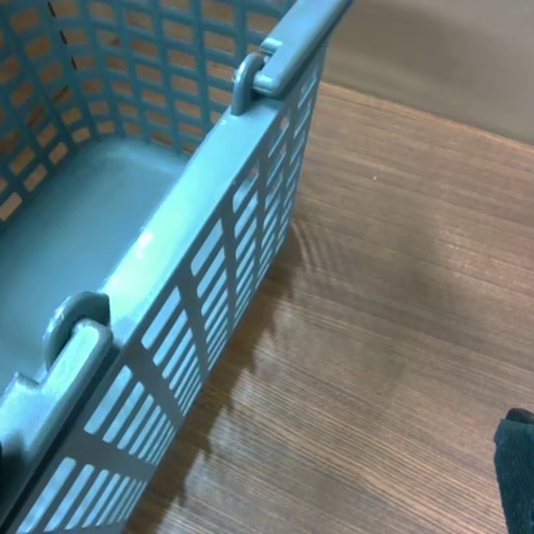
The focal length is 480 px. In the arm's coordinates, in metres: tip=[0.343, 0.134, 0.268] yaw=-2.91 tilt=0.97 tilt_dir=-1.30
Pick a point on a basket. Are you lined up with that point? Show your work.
Basket: pixel (39, 150)
Going straight down, the gripper lands at: (272, 509)
Offset right in the picture ≈ -0.211 m
Offset up in the picture ≈ 0.294 m
Picture right, in the arm's axes = (cos(yaw), sin(yaw)) = (cos(-2.91), sin(-2.91)) = (-0.973, -0.230)
Picture up, in the arm's axes = (-sin(yaw), cos(yaw)) = (0.230, -0.973)
Move = offset right × picture right + offset up × picture up = -0.211 × (-0.973, -0.230) + 0.294 × (0.230, -0.973) = (0.273, -0.238) m
Goal = tip + move = (0.343, 0.134) + (0.273, -0.238) = (0.616, -0.104) m
Distance to move = √(0.273² + (-0.238)²) = 0.362 m
Lined up (within 0.02 m)? 0.362 ≥ 0.02, so no
